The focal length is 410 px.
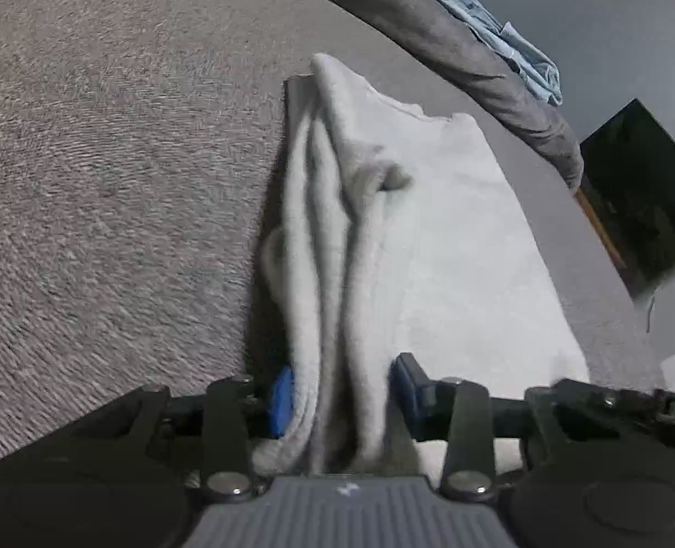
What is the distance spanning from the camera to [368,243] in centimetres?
17.7

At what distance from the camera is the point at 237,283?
0.20 m

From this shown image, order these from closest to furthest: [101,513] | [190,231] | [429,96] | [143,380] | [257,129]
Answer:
[101,513] → [143,380] → [190,231] → [257,129] → [429,96]

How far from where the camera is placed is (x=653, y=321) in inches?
62.14

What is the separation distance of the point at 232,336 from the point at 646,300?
2.14 m

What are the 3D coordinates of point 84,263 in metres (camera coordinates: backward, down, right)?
(-0.154, -0.004, -0.109)

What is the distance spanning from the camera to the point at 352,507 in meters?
0.06

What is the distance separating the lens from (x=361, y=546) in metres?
0.05

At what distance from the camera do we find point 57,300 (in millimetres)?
138

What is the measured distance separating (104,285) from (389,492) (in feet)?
0.48

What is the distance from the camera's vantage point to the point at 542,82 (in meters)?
1.09

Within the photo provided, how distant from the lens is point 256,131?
27.9 cm

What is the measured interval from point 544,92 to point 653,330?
1.33m

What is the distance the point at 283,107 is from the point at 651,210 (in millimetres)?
1972

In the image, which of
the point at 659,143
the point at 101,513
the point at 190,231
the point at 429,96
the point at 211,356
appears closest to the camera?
the point at 101,513

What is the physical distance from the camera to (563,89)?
2169 mm

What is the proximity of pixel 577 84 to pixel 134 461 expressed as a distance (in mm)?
2842

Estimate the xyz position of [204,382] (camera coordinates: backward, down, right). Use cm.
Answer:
(-16.3, 4.6, -5.6)

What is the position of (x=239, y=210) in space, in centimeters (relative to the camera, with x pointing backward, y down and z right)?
(-22.9, -3.6, -5.6)

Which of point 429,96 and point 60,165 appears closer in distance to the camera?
point 60,165

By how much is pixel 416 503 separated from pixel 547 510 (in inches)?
0.84

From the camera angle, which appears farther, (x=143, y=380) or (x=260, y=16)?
(x=260, y=16)

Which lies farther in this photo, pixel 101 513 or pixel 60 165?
pixel 60 165
